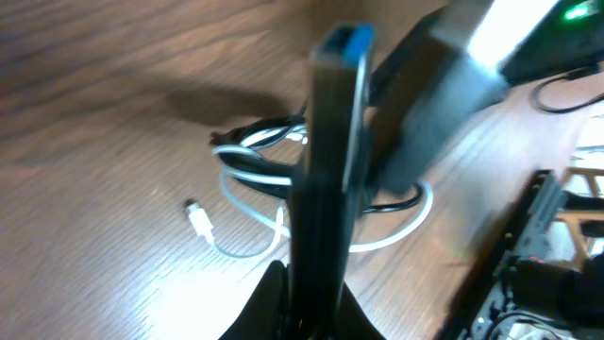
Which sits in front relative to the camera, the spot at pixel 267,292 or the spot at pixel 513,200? the spot at pixel 267,292
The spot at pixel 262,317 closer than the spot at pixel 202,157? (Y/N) Y
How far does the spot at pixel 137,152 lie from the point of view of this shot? 22.2 centimetres
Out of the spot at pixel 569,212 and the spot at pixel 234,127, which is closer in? the spot at pixel 234,127
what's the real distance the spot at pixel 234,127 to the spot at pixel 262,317 21.3 centimetres
